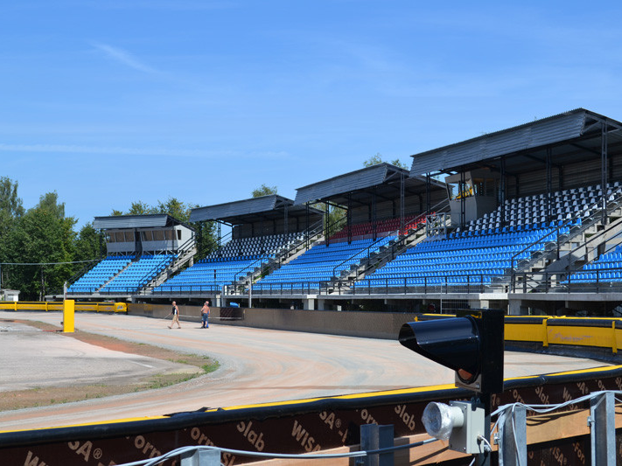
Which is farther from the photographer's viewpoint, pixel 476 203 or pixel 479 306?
pixel 476 203

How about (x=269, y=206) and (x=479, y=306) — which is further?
(x=269, y=206)

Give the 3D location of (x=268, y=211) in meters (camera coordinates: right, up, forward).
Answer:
(-3.61, 1.84, 60.17)

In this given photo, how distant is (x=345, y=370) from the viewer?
58.1ft

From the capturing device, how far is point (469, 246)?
37.0m

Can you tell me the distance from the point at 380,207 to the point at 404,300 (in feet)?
68.1

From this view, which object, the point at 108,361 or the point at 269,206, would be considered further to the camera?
the point at 269,206

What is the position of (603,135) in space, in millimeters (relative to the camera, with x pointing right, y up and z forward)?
(12588, 4183, 30668)

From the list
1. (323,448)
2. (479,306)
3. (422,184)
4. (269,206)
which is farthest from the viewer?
(269,206)

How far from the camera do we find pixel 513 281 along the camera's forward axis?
28371mm

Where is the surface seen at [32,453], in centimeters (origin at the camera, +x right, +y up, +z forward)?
(-130, -103, 335)

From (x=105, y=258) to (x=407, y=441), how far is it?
76592 millimetres

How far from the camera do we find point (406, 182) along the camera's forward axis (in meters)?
48.7

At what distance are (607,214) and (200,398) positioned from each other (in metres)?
23.8

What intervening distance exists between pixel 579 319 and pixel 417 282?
14.6m

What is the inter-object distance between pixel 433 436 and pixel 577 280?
24.6 m

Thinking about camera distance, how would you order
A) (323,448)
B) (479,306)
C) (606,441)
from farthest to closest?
(479,306), (606,441), (323,448)

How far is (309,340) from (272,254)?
95.7 ft

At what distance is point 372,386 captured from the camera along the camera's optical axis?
14.3 metres

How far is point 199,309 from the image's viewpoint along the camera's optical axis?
155 ft

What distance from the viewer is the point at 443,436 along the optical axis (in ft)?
13.0

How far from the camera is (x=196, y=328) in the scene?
39.1 m

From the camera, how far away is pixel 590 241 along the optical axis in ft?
99.5
